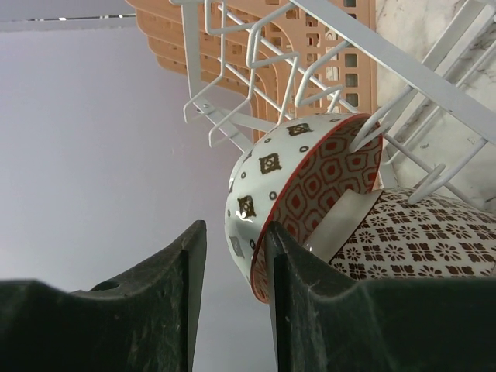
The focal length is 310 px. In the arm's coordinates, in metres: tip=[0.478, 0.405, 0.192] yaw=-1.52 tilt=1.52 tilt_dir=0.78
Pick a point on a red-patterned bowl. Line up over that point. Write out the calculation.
Red-patterned bowl: at (288, 181)
Going straight down, the gripper lands at: (236, 224)
Error right in the picture ≈ 0.019 m
Error up in the picture ≈ 0.021 m
Picture right, in the arm's axes = (cos(yaw), sin(yaw)) = (cos(-1.52), sin(-1.52)) = (0.051, -0.999)
Picture up, in the arm's axes = (-sin(yaw), cos(yaw)) = (0.999, 0.051)
Move = error right * picture right + error up * picture up = 0.019 * (0.051, -0.999) + 0.021 * (0.999, 0.051) = (0.022, -0.018) m
New position = tip + move = (0.478, 0.405) + (0.022, -0.018) = (0.500, 0.387) m
Distance to move = sqrt(0.022^2 + (-0.018)^2) = 0.028 m
Lined up before the move (within 0.02 m)? 0.028 >= 0.02, so no
